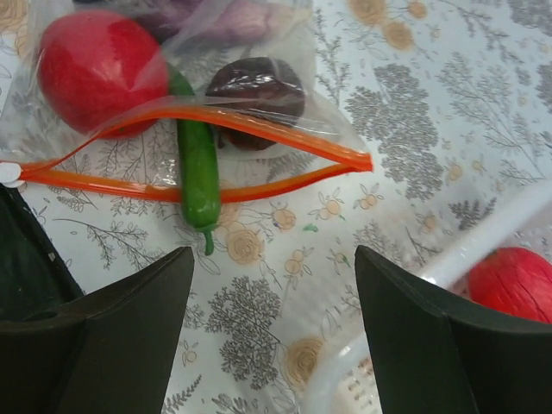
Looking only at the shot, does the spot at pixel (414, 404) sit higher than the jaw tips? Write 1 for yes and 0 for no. 0
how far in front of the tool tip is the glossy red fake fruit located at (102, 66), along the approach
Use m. 0.102 m
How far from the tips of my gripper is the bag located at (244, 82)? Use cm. 12.3 cm
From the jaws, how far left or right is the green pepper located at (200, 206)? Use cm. Left 4.9 cm
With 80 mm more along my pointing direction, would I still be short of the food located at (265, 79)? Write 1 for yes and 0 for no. 1
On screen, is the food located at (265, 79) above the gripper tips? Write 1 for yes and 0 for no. 1
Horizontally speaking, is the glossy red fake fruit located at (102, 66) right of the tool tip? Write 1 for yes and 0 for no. 0
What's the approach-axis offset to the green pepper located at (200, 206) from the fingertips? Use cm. 6.5 cm
